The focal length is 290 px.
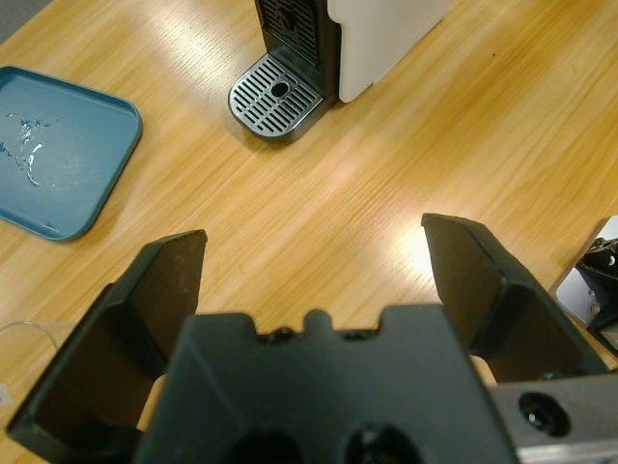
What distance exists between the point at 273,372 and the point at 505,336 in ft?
0.223

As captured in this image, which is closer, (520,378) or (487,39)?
(520,378)

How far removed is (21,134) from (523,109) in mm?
567

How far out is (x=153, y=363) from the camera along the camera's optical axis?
8.4 centimetres

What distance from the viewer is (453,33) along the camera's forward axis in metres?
0.328

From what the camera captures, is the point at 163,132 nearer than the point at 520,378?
No

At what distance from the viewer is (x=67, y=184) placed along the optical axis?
0.308 meters

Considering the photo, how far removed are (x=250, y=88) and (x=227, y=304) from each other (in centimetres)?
22.0

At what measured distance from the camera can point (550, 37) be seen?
322mm

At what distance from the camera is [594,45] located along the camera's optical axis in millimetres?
318

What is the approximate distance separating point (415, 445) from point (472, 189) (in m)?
0.305

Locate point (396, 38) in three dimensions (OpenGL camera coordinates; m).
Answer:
(0.080, 0.210, -0.282)

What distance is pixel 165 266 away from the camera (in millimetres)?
90

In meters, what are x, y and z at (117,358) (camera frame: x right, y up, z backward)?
(-0.050, -0.027, -0.072)

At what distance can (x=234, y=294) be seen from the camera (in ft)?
0.920

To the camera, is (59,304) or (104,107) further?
(104,107)

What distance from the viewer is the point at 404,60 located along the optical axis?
32.4cm

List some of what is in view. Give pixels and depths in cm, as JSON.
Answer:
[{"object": "teal tray", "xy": [53, 149], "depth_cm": 31.6}]
